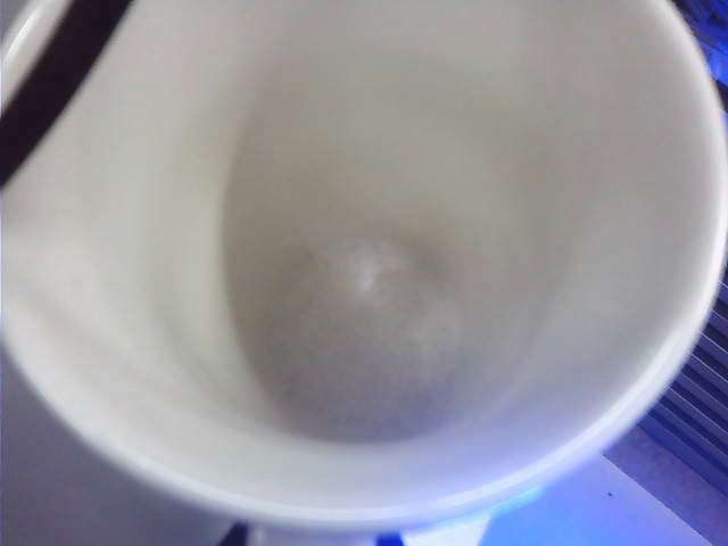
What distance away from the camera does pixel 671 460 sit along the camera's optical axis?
106.5cm

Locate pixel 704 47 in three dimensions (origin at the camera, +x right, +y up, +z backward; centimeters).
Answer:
(23.5, 16.1, -36.6)

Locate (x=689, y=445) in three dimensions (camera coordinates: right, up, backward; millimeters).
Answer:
(623, -337, -1021)

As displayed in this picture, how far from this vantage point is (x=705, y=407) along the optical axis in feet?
3.122

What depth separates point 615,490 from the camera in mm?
984

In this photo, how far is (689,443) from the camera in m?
1.018

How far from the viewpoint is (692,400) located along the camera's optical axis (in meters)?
0.966

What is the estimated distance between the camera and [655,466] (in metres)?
1.055

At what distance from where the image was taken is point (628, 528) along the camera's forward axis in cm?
94.1

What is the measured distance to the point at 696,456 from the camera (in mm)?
1022

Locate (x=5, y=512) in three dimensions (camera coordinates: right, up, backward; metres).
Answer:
(-0.094, -0.060, -0.130)

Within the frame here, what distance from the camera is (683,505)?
3.332 feet
